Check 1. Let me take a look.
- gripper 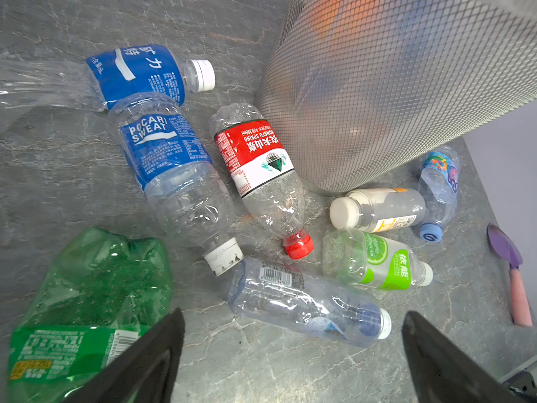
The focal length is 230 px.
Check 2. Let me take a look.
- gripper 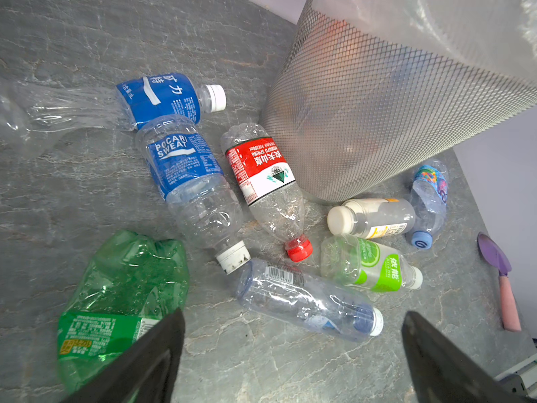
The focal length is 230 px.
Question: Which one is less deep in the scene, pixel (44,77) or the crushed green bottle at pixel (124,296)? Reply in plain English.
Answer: Of pixel (44,77) and the crushed green bottle at pixel (124,296), the one in front from the camera's view is the crushed green bottle at pixel (124,296).

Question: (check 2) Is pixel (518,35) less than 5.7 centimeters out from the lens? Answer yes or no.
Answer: no

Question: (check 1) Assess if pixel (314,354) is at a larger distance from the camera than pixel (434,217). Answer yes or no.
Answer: no

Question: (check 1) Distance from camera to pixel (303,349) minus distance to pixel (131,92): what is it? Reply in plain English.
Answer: Relative to the camera, pixel (303,349) is deeper than pixel (131,92) by 4.0 centimeters.

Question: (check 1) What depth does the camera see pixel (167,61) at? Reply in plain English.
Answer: The distance from the camera to pixel (167,61) is 22.6 centimeters.

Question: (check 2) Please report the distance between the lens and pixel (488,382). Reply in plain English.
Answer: The distance from the camera to pixel (488,382) comes out to 5.6 centimeters.

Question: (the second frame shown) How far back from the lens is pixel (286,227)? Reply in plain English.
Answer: Measured from the camera, pixel (286,227) is 27.5 centimeters away.

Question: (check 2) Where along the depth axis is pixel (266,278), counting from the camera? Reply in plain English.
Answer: The depth of pixel (266,278) is 22.5 centimeters.

